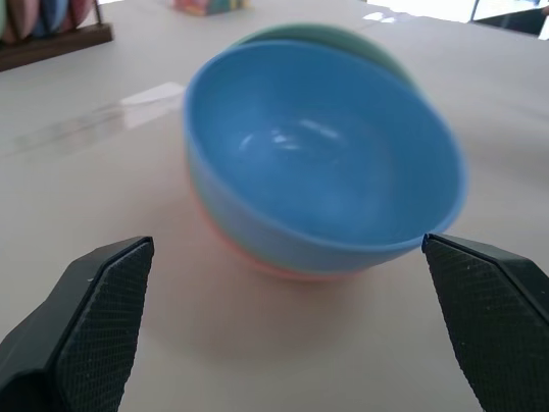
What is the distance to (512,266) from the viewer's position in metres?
0.08

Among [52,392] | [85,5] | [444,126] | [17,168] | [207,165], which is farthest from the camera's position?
[85,5]

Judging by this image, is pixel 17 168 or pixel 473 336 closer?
pixel 473 336

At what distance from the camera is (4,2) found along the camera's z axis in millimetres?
456

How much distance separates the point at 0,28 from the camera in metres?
0.46

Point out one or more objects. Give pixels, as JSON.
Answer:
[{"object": "pink bowl", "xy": [269, 268]}, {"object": "green bowl", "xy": [337, 36]}]

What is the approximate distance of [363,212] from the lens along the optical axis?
0.24m

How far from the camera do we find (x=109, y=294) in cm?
7.2

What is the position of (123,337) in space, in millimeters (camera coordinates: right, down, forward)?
(-30, 27, 79)

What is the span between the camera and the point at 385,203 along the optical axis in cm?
23.4

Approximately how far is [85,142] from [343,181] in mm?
234

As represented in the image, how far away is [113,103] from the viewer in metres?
0.41

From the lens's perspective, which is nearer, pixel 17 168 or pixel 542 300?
pixel 542 300

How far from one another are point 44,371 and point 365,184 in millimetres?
216

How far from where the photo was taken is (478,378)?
8.1 cm

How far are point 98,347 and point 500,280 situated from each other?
0.07 meters

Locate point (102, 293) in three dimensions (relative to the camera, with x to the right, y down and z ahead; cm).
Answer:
(-3.0, 1.5, 6.9)

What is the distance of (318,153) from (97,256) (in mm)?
198
